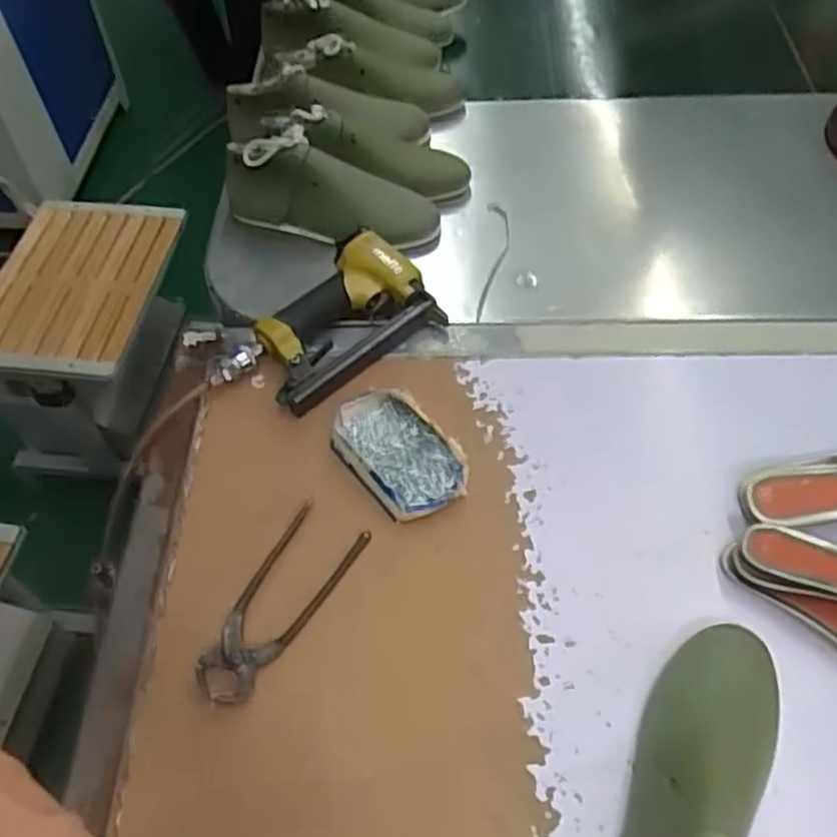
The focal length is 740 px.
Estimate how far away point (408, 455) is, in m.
0.655
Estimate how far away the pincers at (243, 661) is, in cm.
59.6
